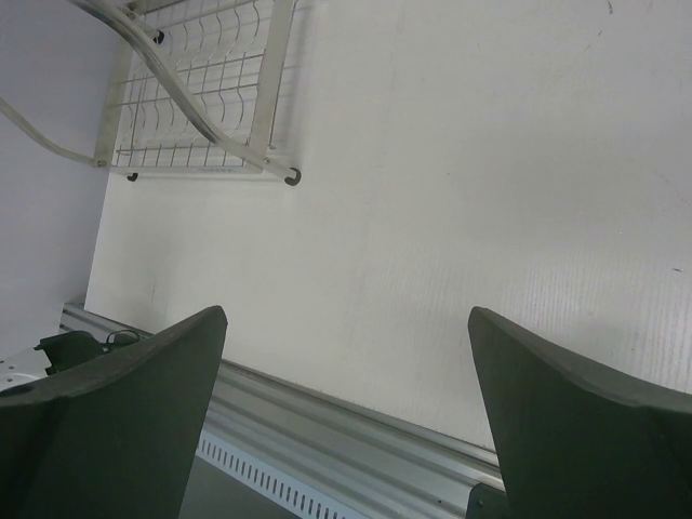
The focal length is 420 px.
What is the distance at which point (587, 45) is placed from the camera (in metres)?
0.379

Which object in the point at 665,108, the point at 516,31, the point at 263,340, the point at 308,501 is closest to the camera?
the point at 665,108

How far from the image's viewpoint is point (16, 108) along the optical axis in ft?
2.357

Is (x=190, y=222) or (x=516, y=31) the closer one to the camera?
(x=516, y=31)

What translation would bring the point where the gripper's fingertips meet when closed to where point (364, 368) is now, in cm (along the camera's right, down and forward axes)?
(2.0, 9.5, 31.2)

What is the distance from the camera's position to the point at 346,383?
47.1cm

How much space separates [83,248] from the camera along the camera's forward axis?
0.842 meters

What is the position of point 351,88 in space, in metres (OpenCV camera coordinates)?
(0.005, -0.218, 0.518)

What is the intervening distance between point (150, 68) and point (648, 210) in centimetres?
44.2

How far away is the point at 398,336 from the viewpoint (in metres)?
0.444

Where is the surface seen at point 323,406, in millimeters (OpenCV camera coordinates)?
(-27, 161, 481)

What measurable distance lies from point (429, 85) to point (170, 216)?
1.497 feet

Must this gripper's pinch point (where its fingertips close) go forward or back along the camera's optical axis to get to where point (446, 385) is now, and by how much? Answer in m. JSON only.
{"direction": "forward", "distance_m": 0.262}

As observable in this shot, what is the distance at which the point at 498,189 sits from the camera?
407 millimetres

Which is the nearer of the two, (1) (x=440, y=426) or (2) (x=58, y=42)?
(1) (x=440, y=426)

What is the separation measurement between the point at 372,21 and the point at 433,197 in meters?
0.246

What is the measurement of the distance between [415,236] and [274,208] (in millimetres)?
210

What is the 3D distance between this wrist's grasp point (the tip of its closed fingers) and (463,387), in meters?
0.294

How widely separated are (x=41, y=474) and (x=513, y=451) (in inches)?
4.04

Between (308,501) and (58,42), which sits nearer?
(308,501)

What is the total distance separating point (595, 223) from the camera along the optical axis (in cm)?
35.9

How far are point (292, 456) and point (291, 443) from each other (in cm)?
1.5

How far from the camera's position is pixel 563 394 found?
0.083 m

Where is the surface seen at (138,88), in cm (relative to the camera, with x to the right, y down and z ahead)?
(-38.6, -32.8, 77.3)

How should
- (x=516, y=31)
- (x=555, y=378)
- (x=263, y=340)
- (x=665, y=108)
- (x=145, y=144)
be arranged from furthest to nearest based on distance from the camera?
(x=145, y=144) > (x=263, y=340) > (x=516, y=31) > (x=665, y=108) > (x=555, y=378)

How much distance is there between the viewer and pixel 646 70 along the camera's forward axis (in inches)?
13.88

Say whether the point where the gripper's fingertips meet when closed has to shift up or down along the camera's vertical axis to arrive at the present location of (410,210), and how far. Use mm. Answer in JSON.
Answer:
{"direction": "up", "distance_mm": 77}
